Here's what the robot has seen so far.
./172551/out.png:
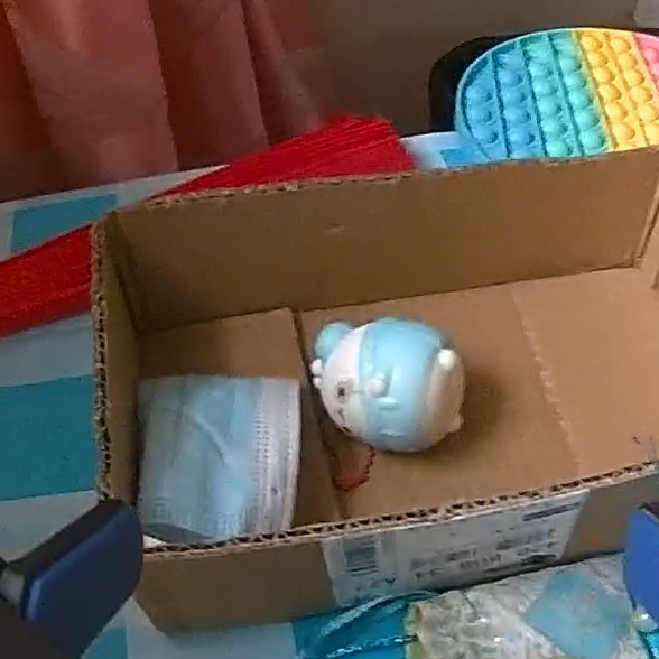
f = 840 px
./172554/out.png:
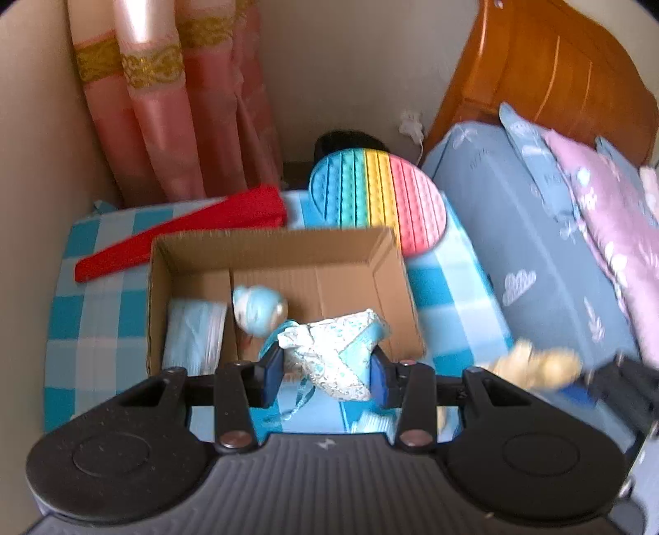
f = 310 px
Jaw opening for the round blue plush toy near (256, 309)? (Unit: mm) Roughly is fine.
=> 48
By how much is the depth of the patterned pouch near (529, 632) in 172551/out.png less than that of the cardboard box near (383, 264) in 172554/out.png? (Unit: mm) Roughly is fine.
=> 76
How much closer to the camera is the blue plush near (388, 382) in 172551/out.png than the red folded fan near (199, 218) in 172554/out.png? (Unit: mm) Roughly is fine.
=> 62
